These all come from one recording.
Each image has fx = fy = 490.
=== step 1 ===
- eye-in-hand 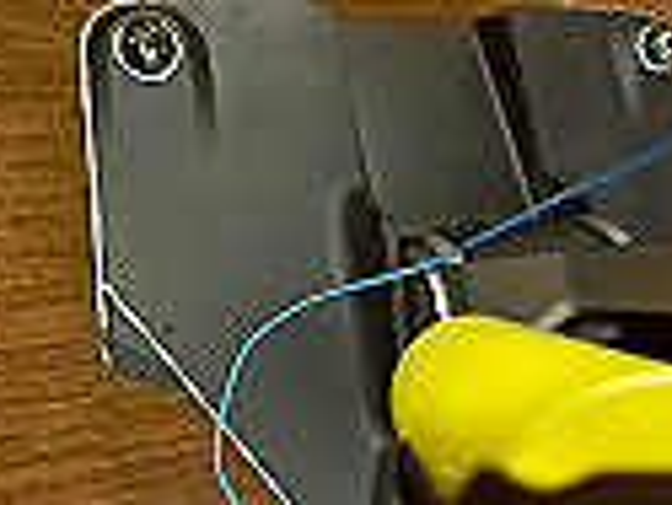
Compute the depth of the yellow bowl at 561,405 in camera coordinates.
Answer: Roughly 0.157 m
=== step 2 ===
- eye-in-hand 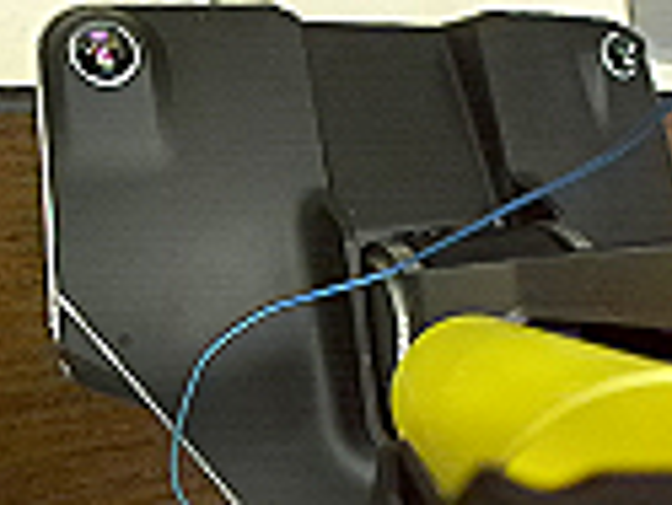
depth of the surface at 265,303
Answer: Roughly 0.392 m
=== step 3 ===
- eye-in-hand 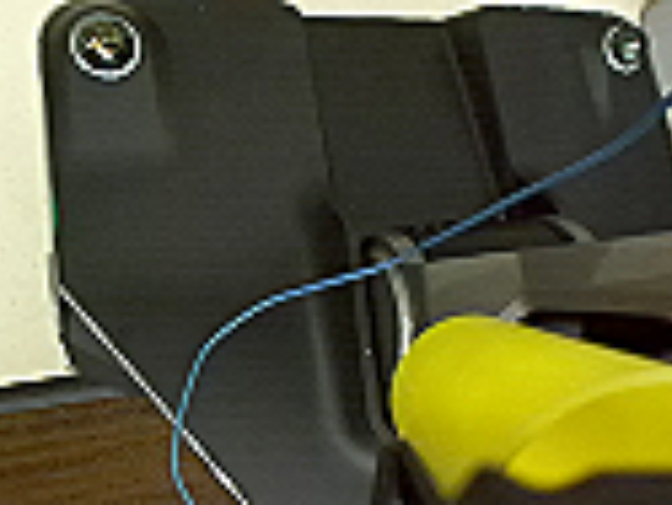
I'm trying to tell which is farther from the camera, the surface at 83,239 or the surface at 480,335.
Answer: The surface at 83,239
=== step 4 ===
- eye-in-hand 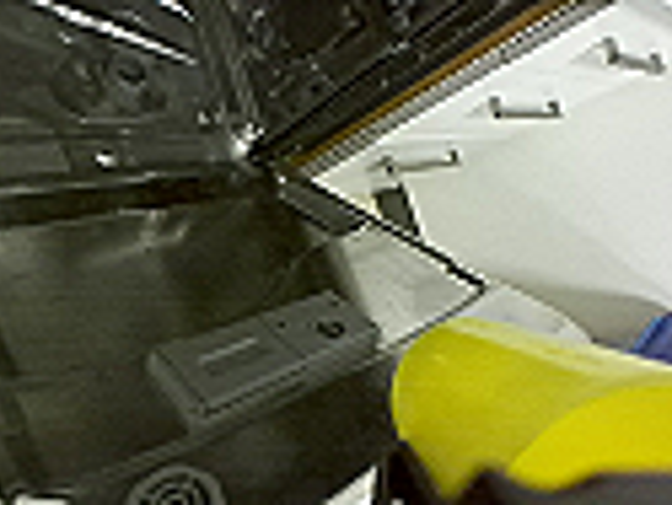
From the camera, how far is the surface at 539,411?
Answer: Roughly 0.129 m
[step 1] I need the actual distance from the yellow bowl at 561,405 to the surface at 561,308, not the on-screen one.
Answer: Roughly 0.119 m
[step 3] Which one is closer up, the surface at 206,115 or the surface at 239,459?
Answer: The surface at 239,459
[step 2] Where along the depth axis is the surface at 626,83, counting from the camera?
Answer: Roughly 0.558 m
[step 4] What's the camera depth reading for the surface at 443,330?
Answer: Roughly 0.195 m
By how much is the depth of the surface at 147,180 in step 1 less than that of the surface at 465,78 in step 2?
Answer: 0.137 m
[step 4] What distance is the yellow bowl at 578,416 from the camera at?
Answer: Roughly 0.124 m
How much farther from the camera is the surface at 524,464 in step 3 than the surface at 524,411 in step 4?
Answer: 0.040 m
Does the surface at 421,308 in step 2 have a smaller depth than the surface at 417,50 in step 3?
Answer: Yes
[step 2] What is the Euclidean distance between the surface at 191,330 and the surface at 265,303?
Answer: Roughly 0.062 m
